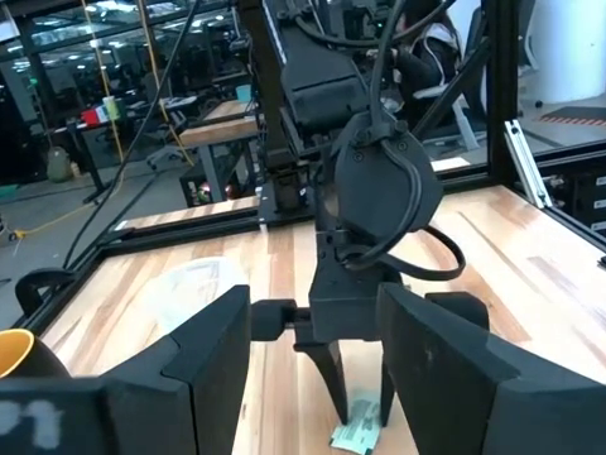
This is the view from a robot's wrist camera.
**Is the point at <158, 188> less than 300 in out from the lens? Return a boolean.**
true

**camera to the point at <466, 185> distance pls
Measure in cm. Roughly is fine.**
72 cm

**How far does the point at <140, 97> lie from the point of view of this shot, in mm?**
4271 mm

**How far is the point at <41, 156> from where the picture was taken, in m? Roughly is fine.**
4.34 m

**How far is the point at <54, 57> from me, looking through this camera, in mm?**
4037 mm

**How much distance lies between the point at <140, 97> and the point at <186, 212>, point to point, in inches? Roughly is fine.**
155 in

